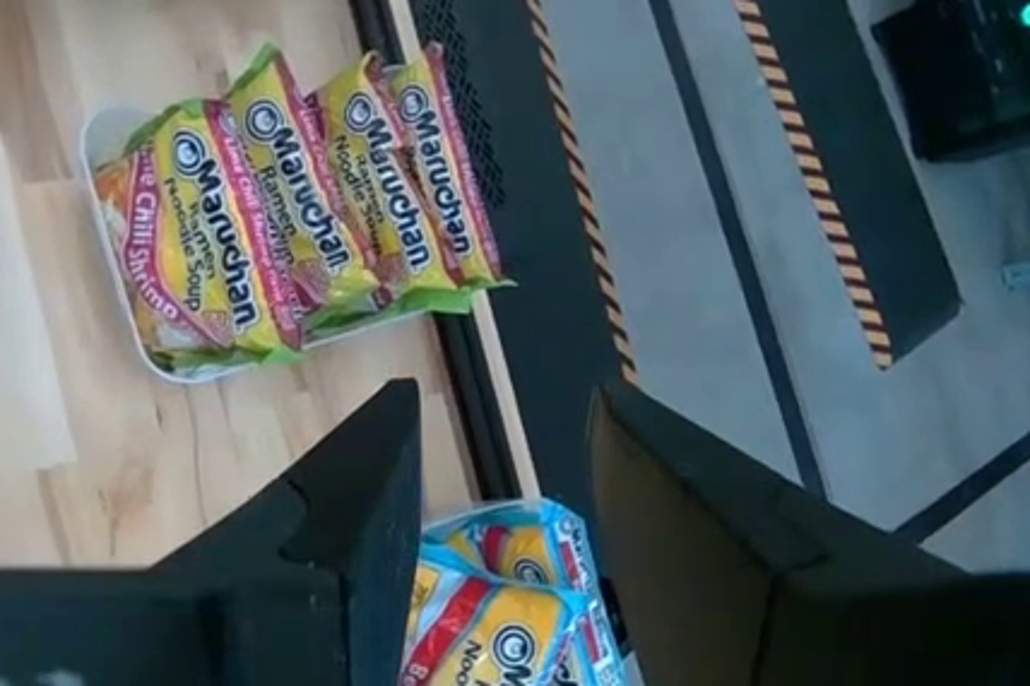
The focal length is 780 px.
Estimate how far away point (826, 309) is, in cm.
194.8
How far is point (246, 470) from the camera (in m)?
0.44
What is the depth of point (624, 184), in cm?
171.2
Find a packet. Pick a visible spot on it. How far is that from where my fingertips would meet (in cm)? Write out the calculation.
Where the fingertips would meet: at (510, 415), depth ≈ 10.9 cm
Packet: at (419, 92), depth ≈ 42.0 cm
Forward = object depth − fingertip depth = 42.0 − 10.9 = 31.1 cm
Right of the fingertips ≈ -1.9 cm
Down from the fingertips ≈ -12.1 cm
Distance = √(forward² + right² + down²) = √(31.1² + (-1.9)² + (-12.1)²) = 33.4 cm
